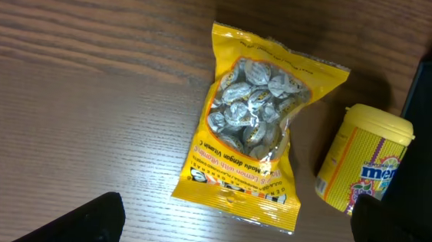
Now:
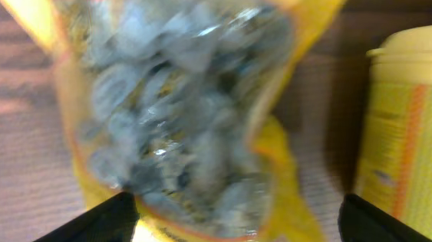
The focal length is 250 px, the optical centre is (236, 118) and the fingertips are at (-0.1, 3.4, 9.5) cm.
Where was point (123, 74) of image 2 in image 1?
[247, 87]
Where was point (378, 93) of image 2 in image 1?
[343, 126]
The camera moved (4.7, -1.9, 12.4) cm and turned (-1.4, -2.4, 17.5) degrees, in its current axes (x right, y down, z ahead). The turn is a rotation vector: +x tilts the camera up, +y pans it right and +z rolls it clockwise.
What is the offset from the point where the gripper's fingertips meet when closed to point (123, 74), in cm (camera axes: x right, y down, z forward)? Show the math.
In image 1: (247, 87)
Lens distortion: small
With the camera's turn undone = (247, 87) rotated by (1.4, 2.4, -17.5) degrees = (247, 77)
Parallax in x = 247 - 123 = 124 px
Pixels from centre = 247 - 236 = 11 px
Depth = (focal length · move right - pixels from centre · move ahead) / parallax = (250 · 4.7 - 11 · 12.4) / 124 = (1175 - 136.4) / 124 = 1038.6 / 124 = 8.4 cm
Right of the camera = (x - centre x) · depth / focal length = (123 - 236) · 8.4 / 250 = -3.8 cm
Down from the camera = (y - centre y) · depth / focal length = (74 - 118) · 8.4 / 250 = -1.5 cm
Offset = (right, down, depth) - fingertips = (-3.8, -1.5, 8.4) - (-0.1, 3.4, 9.5) = (-3.7, -4.9, -1.1) cm
Between the fingers? no
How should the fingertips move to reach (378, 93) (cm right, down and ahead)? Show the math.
In image 1: (343, 126)
Lens distortion: small
With the camera's turn undone = (343, 126) rotated by (1.4, 2.4, -17.5) degrees = (352, 85)
Parallax in x = 352 - 378 = -26 px
Pixels from centre = 352 - 236 = 116 px
Depth = (focal length · move right - pixels from centre · move ahead) / parallax = (250 · 4.7 - 116 · 12.4) / (-26) = (1175 - 1438.4) / (-26) = -263.4 / (-26) = 10.1 cm
Right of the camera = (x - centre x) · depth / focal length = (378 - 236) · 10.1 / 250 = 5.7 cm
Down from the camera = (y - centre y) · depth / focal length = (93 - 118) · 10.1 / 250 = -1.0 cm
Offset = (right, down, depth) - fingertips = (5.7, -1.0, 10.1) - (-0.1, 3.4, 9.5) = (5.8, -4.4, 0.6) cm
Between the fingers? no
